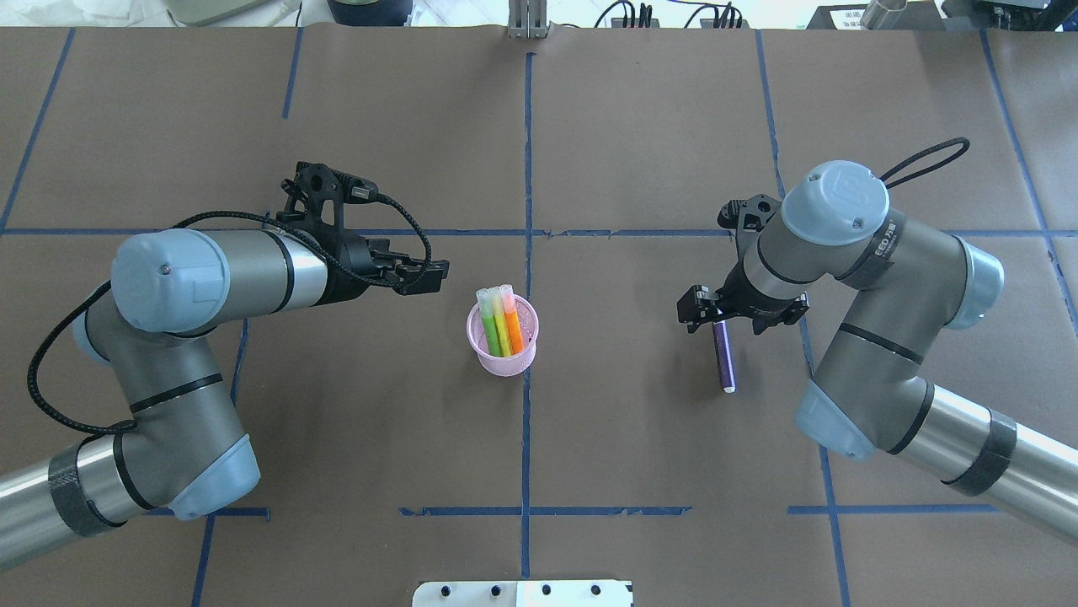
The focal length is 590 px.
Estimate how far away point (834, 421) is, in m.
0.532
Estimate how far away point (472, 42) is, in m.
1.027
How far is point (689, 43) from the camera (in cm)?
103.0
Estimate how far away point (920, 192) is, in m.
0.933
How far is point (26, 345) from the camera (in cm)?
83.1
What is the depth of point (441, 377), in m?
0.818
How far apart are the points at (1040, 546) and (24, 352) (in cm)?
138.2
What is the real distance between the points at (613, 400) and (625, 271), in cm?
19.7
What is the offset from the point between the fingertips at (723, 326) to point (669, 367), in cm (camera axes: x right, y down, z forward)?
-6.9, 5.7, 2.2
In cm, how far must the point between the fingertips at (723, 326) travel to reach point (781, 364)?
10.8
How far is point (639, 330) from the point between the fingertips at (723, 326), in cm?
11.5
